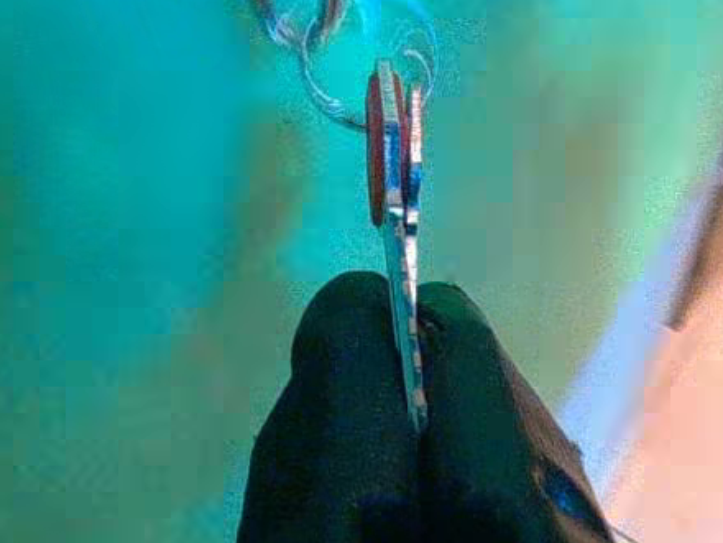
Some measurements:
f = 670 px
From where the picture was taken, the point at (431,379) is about 71 mm away.
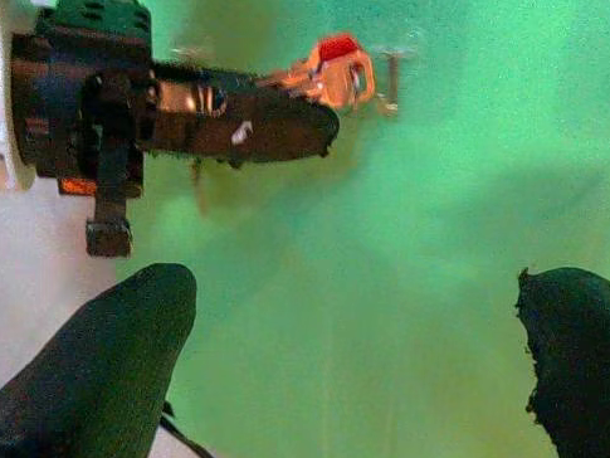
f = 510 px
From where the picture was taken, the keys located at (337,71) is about 172 mm away.
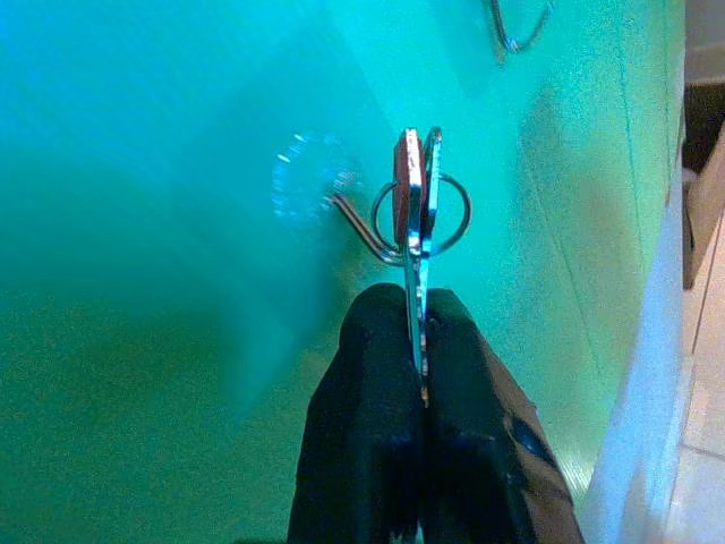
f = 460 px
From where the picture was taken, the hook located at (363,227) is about 103 mm away.
